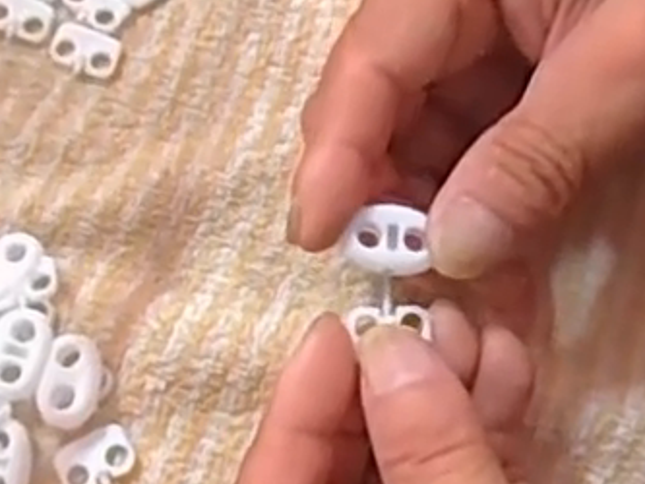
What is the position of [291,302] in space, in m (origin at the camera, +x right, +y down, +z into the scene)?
(-0.008, 0.015, 0.313)

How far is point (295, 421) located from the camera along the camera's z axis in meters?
0.256

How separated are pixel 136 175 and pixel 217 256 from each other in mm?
30

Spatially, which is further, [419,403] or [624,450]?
[624,450]

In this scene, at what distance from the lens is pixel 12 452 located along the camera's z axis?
289mm

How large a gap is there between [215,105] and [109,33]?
35 mm

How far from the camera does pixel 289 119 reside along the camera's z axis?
0.327 meters

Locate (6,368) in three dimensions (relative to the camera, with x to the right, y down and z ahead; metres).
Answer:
(-0.075, 0.030, 0.292)

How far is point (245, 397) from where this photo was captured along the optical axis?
304 mm

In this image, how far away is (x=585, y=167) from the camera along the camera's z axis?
10.54 inches

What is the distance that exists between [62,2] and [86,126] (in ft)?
0.119

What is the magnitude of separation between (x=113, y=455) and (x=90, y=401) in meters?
0.014

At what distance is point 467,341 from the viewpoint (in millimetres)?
272

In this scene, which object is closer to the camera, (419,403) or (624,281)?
(419,403)

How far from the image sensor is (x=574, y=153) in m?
0.267

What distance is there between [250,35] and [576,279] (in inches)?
4.26

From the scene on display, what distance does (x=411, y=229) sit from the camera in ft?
0.893

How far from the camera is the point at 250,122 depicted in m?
0.326

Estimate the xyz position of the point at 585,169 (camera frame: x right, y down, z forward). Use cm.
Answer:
(5.6, -1.6, 26.8)

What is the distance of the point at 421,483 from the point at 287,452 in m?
0.030

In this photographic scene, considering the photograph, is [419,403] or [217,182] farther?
[217,182]
